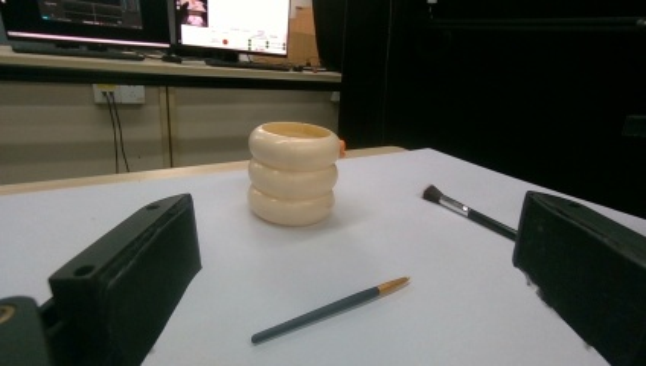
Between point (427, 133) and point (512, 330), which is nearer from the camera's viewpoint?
point (512, 330)

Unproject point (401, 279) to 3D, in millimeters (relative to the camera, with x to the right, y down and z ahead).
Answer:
(68, 84, 288)

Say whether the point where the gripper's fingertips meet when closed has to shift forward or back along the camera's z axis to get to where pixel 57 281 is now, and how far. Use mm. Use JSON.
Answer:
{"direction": "back", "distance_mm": 61}

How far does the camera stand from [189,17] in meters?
1.617

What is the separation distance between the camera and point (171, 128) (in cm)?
146.1

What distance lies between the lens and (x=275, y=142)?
0.334 metres

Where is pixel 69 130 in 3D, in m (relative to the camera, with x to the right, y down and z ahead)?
(-0.948, -0.197, 1.222)

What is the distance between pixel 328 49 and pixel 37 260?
86.51 inches

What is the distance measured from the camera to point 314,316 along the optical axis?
0.241 m

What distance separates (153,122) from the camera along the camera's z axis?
55.15 inches

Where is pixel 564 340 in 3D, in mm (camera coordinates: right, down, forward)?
(182, 119, 248)

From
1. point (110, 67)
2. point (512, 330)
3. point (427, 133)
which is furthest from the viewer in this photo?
point (427, 133)

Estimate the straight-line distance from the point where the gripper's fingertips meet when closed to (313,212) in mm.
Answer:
253

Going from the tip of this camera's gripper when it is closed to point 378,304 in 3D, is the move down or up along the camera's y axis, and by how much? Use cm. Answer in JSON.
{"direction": "down", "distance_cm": 9.0}

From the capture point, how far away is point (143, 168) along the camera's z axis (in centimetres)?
144.1

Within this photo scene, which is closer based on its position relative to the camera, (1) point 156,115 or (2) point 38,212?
(2) point 38,212

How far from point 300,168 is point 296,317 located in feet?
0.495

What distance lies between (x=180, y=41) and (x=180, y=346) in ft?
5.764

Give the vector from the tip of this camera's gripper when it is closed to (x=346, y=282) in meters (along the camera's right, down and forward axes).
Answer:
(0.011, 0.079, 0.174)

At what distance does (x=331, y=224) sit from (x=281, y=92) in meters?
1.479

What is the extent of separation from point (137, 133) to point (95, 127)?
0.150 meters

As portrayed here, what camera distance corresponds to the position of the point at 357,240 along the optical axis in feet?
1.163

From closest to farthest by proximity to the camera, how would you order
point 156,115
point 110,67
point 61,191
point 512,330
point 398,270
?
1. point 512,330
2. point 398,270
3. point 61,191
4. point 110,67
5. point 156,115

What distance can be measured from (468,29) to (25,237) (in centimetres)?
151.0

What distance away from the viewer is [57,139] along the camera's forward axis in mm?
1211

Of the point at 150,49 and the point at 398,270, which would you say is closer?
the point at 398,270

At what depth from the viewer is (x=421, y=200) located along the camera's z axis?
18.78 inches
